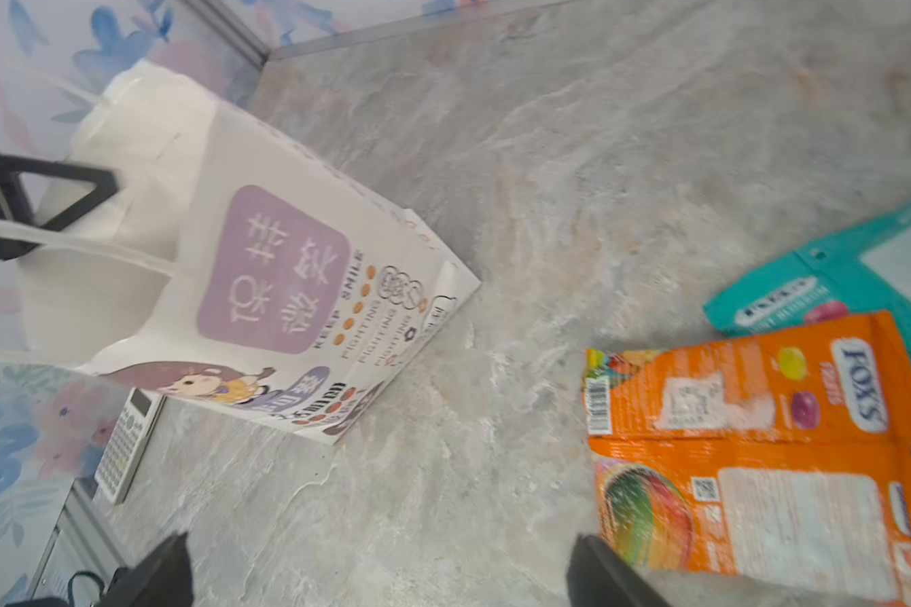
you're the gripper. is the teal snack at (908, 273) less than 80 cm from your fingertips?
Yes.
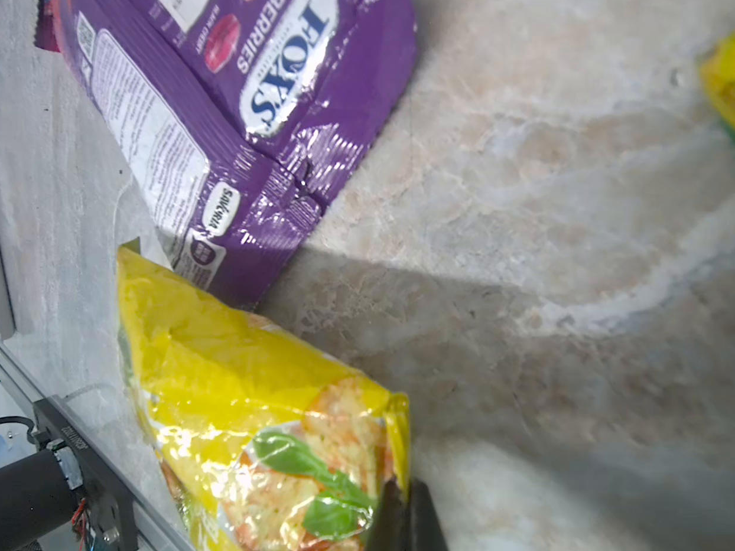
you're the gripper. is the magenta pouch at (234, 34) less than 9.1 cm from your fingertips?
No.
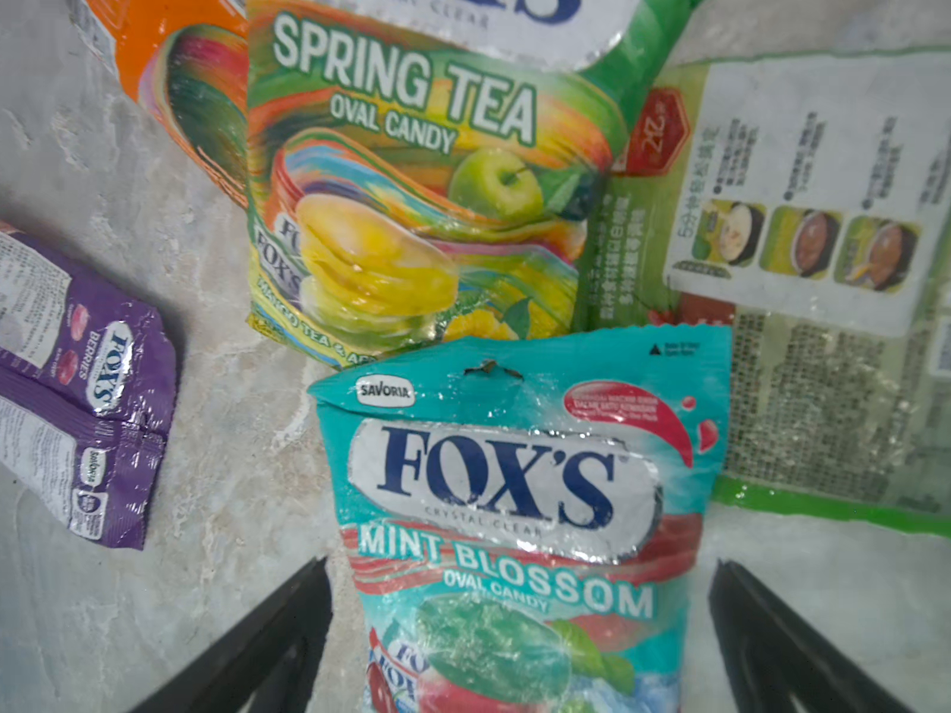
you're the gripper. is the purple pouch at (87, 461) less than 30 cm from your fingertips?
Yes.
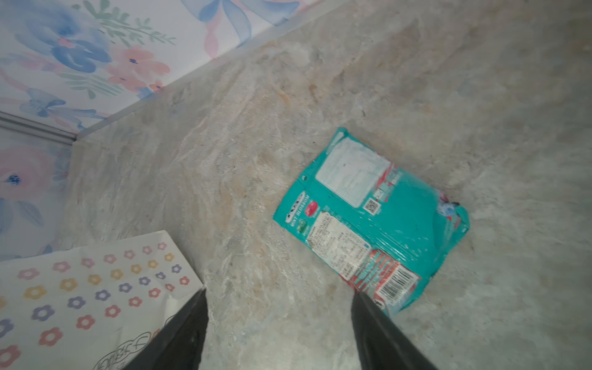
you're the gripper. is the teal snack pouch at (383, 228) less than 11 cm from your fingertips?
No.
